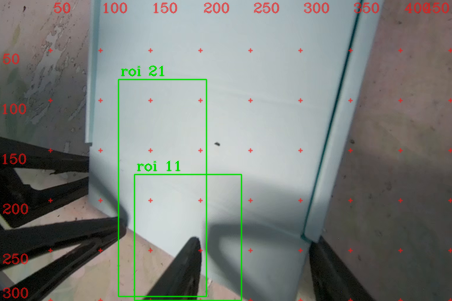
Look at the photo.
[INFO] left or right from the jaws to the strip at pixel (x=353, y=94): Right.
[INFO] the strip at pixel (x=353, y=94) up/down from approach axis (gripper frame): 0.067 metres up.
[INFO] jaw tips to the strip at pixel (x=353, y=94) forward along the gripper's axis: 0.008 metres.
